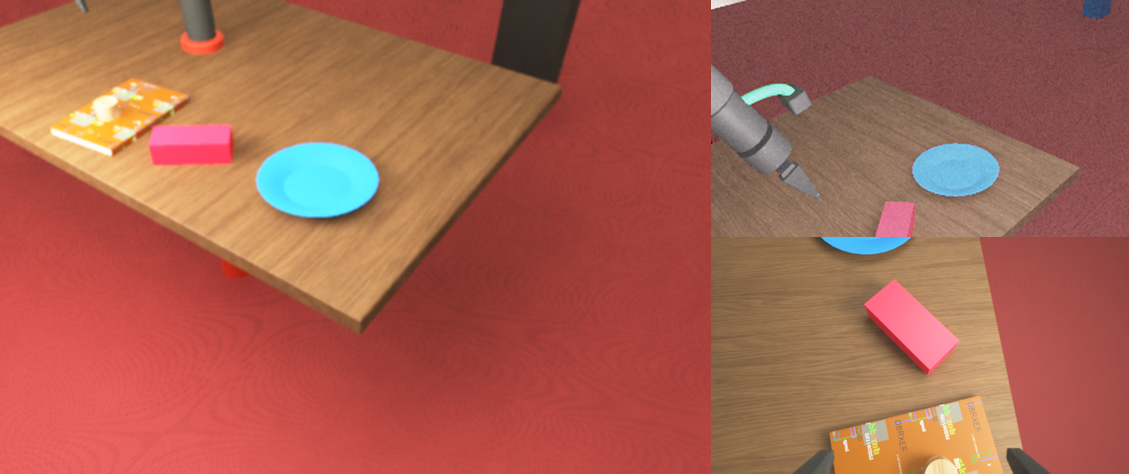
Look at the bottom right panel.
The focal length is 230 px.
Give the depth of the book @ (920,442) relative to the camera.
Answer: 11.9 inches.
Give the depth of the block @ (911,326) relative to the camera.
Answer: 12.4 inches.
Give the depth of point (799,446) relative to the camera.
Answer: 12.1 inches.
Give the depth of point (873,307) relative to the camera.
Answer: 12.6 inches.
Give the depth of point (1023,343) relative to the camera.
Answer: 44.0 inches.
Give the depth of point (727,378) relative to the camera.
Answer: 12.8 inches.
